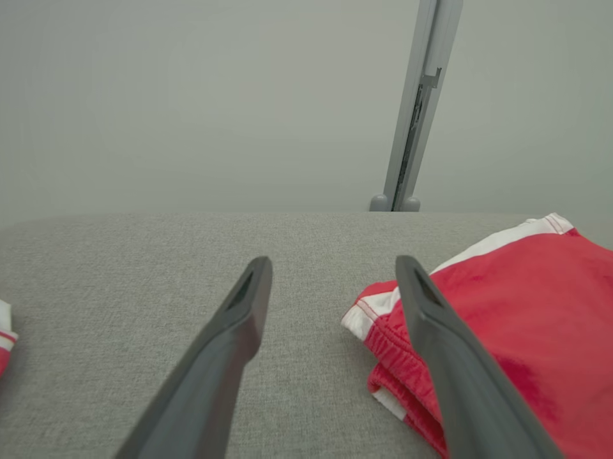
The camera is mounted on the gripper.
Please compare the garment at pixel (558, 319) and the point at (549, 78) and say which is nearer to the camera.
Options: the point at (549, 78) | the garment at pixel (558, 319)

the garment at pixel (558, 319)

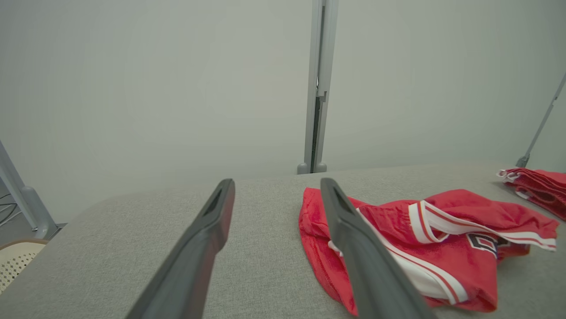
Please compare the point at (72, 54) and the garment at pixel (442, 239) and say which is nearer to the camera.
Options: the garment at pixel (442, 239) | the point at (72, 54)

the garment at pixel (442, 239)

